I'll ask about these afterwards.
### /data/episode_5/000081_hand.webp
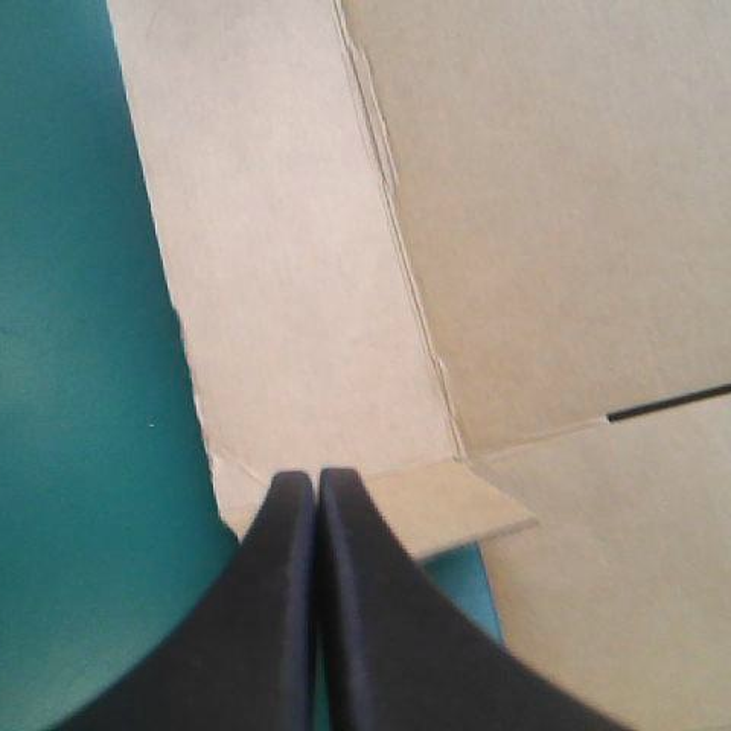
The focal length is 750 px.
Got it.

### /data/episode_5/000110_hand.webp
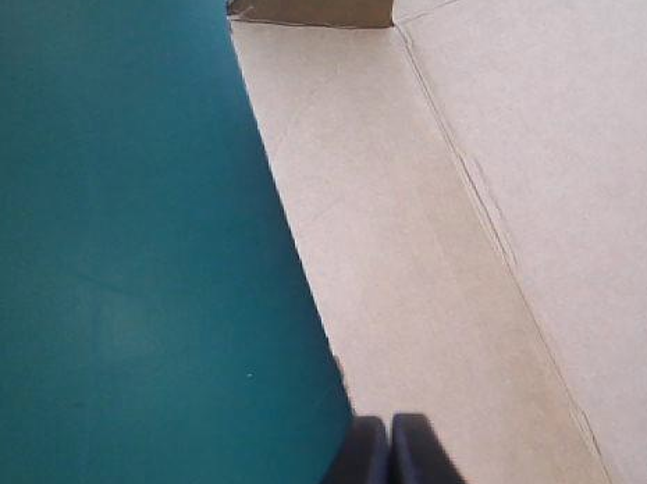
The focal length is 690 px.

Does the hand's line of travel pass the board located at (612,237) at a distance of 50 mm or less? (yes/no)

No

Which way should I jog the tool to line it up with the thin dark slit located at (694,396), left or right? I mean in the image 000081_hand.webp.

It's right for the thin dark slit located at (694,396).

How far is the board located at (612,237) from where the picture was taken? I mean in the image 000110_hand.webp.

Estimated at 328 mm.

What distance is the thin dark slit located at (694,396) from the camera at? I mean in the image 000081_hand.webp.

Somewhere near 303 mm.

